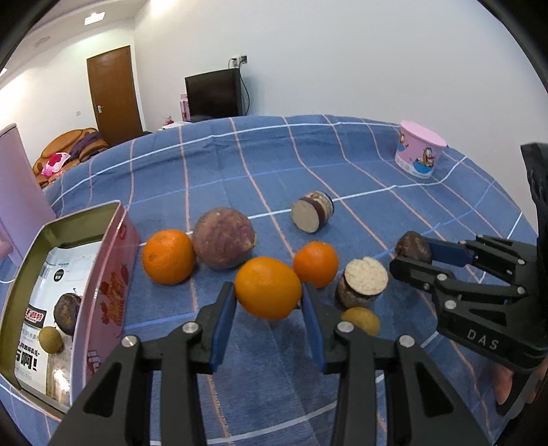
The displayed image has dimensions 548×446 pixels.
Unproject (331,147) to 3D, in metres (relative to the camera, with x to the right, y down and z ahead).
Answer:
(0.111, -0.153, 0.331)

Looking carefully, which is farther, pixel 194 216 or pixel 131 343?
pixel 194 216

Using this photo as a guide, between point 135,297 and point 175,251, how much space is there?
59 millimetres

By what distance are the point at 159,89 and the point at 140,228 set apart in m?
3.20

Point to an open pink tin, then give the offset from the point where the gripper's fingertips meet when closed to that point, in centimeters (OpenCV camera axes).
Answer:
(103, 274), offset (-12.0, -0.6, -1.5)

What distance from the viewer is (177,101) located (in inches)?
80.24

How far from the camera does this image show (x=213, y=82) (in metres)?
1.29

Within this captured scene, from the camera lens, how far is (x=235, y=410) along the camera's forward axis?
89mm

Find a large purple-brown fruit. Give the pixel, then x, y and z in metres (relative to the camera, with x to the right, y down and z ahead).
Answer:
(223,237), at (-0.031, 0.002, 0.143)

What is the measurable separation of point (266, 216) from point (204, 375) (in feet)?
0.52

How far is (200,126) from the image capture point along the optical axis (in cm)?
29.7

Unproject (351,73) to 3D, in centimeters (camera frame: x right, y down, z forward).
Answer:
(43.8, -84.0, 79.1)

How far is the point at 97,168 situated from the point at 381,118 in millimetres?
1153

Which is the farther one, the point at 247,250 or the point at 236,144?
the point at 236,144

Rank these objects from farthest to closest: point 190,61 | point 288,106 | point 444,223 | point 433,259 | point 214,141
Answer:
point 190,61 > point 288,106 > point 214,141 > point 444,223 > point 433,259

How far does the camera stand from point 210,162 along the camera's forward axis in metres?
0.29

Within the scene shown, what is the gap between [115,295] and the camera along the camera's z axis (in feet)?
0.41

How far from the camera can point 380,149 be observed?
1.158ft

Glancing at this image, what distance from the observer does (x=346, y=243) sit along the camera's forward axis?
189mm

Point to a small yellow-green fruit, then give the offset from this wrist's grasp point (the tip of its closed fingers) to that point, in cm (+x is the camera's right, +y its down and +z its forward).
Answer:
[361, 320], offset (5.7, 1.7, -1.9)
